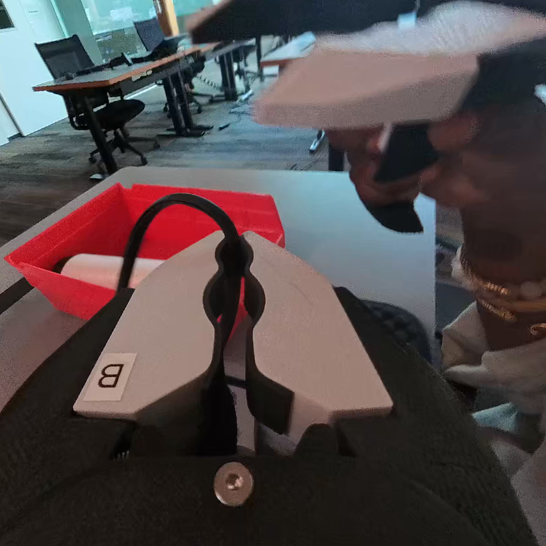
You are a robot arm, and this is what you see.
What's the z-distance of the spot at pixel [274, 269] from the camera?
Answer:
About 0.10 m
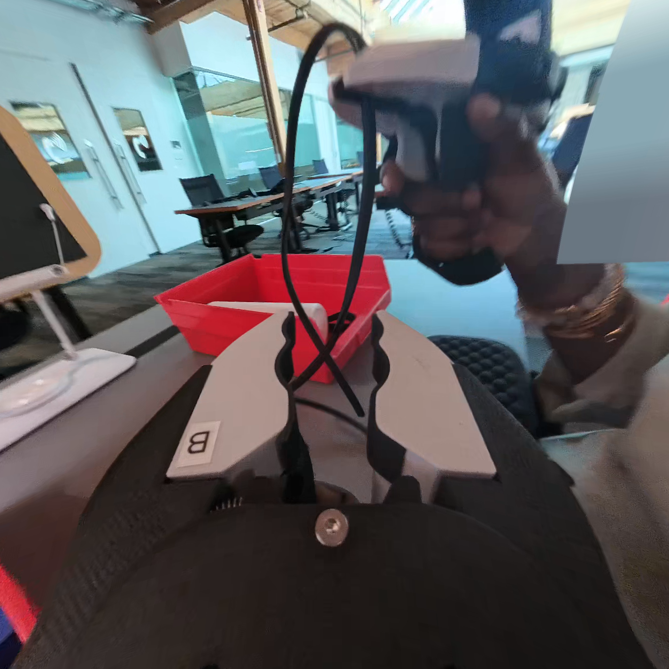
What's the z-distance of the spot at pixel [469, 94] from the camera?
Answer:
About 0.12 m
